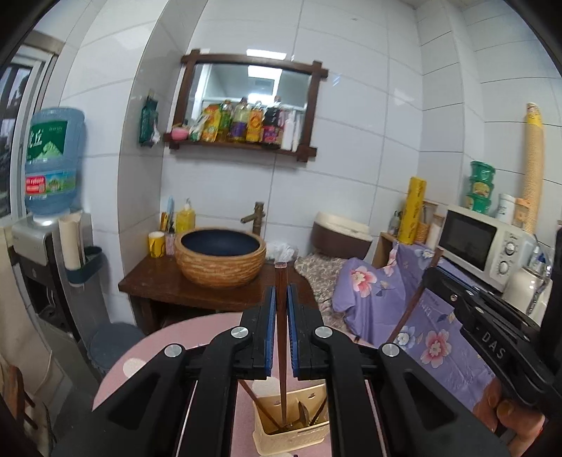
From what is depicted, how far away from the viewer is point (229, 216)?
1103 millimetres

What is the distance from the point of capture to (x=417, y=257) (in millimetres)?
885

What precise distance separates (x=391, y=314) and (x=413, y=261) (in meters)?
0.29

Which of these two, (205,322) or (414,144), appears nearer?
(205,322)

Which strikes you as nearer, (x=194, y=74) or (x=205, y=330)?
(x=205, y=330)

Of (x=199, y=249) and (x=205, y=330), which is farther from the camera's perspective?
(x=199, y=249)

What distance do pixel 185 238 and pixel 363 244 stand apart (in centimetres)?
81.1

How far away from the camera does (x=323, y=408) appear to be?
10.68 inches

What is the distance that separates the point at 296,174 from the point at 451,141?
914 mm

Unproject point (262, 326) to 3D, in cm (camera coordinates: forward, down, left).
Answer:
(8.7, 3.9, 0.8)

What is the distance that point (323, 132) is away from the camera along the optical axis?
102.6 cm

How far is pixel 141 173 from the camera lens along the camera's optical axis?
77.1 centimetres

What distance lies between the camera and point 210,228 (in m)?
1.01

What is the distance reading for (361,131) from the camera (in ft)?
3.41

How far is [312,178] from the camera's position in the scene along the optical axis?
1.09 metres

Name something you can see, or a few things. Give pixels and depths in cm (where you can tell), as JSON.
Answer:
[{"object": "microwave", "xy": [485, 245]}, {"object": "pink table", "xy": [148, 355]}, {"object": "dark brown chopstick", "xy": [281, 316], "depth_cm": 12.1}, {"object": "cream utensil holder", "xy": [292, 439]}, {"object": "woven basin", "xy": [220, 258], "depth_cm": 71.3}, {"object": "water dispenser", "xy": [53, 224]}]

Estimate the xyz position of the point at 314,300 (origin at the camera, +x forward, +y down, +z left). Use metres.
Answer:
(0.817, 0.253, -0.129)
